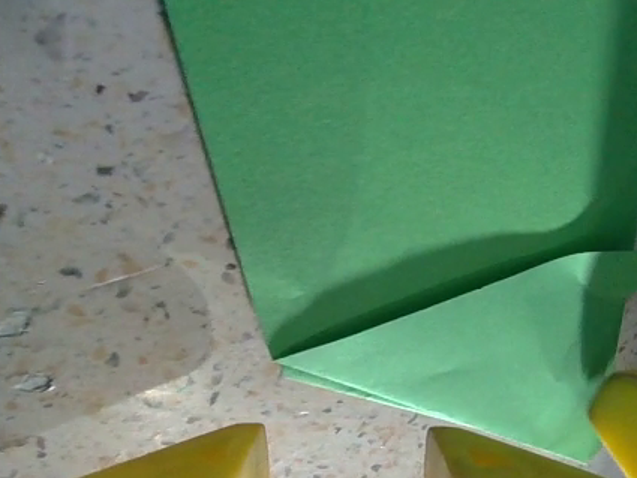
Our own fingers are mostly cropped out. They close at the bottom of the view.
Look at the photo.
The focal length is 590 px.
1. I'm trying to aim at the green sheet at x=421, y=63 — tell me the sideways and up/down shift.
A. 1.2 centimetres to the right / 5.5 centimetres up
B. 1.2 centimetres to the right / 5.5 centimetres down
A.
2. After going 2 centimetres forward, am I still short of the green sheet at x=421, y=63?
A. Yes
B. No
A.
